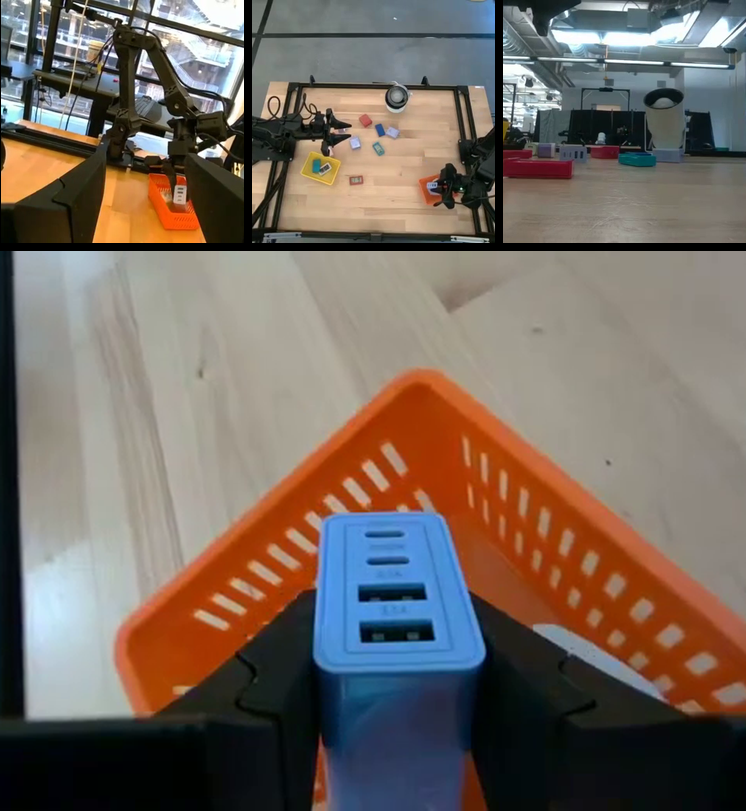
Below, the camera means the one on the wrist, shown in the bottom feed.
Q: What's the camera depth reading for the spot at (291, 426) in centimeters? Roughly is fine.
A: About 21 cm from the camera.
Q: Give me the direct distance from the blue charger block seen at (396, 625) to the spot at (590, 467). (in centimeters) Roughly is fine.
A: Looks like 11 cm.
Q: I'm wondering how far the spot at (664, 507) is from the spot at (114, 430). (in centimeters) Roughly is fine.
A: The distance is about 24 cm.
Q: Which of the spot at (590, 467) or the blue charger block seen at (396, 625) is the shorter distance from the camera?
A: The nearer one is the blue charger block seen at (396, 625).
